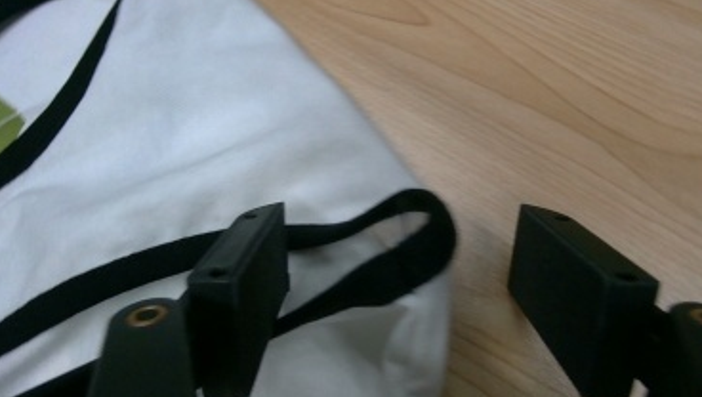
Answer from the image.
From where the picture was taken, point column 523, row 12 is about 138 millimeters away.
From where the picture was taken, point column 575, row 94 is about 124 millimeters away.
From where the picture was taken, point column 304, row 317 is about 104 millimeters away.
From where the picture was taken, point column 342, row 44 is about 141 millimeters away.
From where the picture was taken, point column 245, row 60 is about 132 millimeters away.
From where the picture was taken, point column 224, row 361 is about 65 millimeters away.
